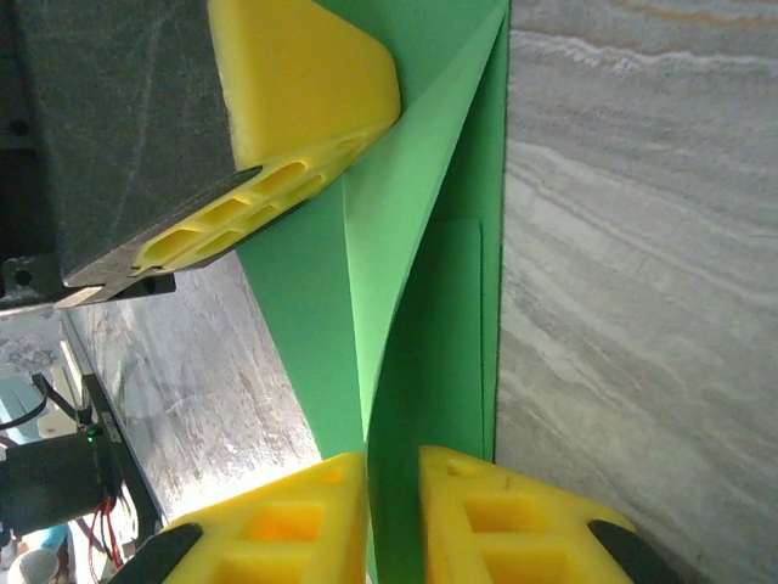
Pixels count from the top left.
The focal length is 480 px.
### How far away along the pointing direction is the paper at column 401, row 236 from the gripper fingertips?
2.2 centimetres.

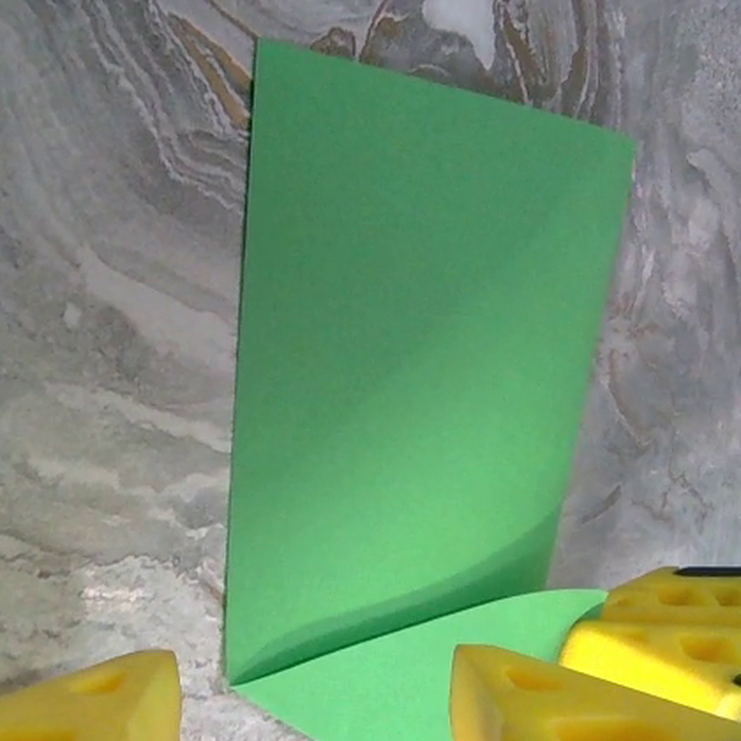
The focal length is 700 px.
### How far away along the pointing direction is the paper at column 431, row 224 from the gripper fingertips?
6.2 centimetres.

